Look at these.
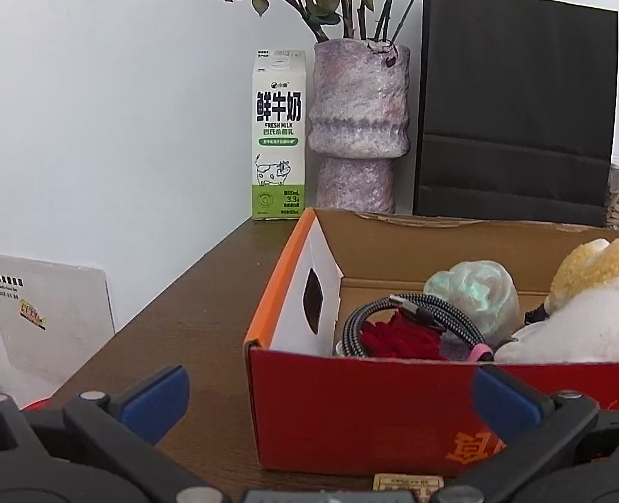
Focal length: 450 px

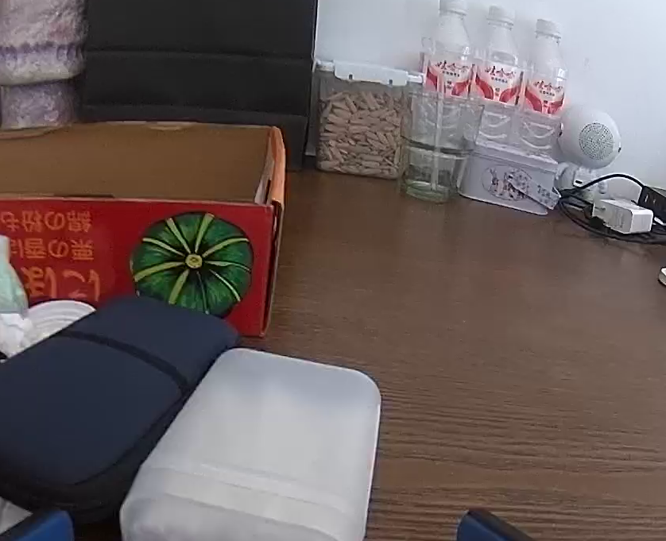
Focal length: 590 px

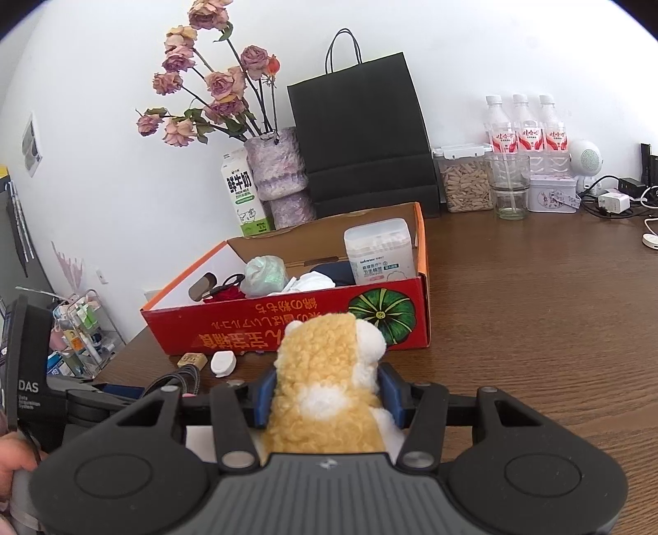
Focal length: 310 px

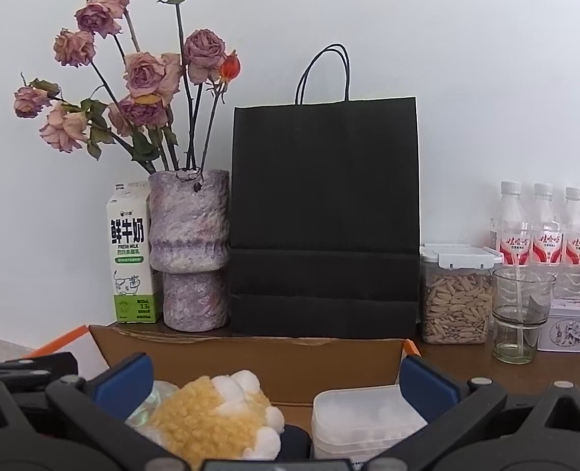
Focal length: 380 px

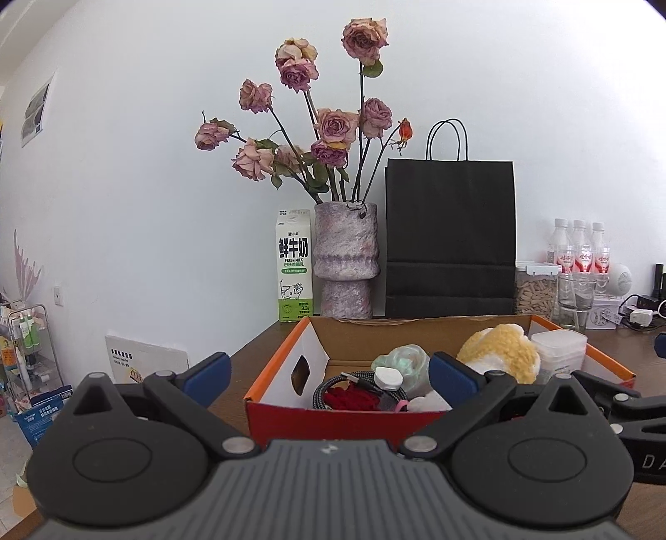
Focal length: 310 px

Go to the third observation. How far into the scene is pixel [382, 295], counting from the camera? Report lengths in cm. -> The camera is 23.3 centimetres from pixel [382, 295].
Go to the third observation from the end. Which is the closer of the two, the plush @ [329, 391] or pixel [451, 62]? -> Should be the plush @ [329, 391].
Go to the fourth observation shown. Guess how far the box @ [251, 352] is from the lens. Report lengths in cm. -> Maybe 33.5 centimetres.
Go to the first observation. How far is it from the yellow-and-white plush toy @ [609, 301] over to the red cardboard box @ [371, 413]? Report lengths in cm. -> approx 12.8 centimetres
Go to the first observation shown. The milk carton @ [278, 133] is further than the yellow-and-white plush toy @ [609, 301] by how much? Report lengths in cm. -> 39.1 centimetres behind.
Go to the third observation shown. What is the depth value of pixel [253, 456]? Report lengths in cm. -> The depth is 5.7 centimetres.
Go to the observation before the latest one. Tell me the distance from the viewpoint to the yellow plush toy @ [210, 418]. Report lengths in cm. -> The yellow plush toy @ [210, 418] sits about 15.2 centimetres away.
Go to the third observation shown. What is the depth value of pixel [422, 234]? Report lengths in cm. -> Its depth is about 28.7 centimetres.
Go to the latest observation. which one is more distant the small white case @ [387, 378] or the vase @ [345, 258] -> Farther: the vase
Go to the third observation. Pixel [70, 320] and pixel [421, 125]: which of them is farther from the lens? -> That's pixel [70, 320].
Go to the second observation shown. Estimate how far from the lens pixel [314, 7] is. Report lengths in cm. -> It's 57.5 centimetres away.
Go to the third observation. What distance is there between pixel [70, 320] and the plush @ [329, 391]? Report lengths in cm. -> Close to 182.3 centimetres.
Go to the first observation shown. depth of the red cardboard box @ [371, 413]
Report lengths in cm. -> The red cardboard box @ [371, 413] sits about 17.0 centimetres away.
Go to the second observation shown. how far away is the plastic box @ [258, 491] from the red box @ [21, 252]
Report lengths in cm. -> Around 19.4 centimetres, point to point.
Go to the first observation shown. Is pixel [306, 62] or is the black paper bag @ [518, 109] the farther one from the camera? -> The more distant is pixel [306, 62].
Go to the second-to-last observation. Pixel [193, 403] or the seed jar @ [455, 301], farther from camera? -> the seed jar @ [455, 301]
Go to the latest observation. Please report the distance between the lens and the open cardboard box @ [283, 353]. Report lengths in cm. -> It's about 28.6 centimetres away.
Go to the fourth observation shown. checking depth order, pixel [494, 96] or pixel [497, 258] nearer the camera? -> Pixel [497, 258] is the nearer one.
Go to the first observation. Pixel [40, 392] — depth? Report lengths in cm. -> Its depth is about 101.4 centimetres.
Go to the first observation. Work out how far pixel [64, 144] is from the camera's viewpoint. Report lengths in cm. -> Roughly 75.7 centimetres from the viewpoint.
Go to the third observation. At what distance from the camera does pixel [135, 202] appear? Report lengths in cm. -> 95.3 centimetres or so.
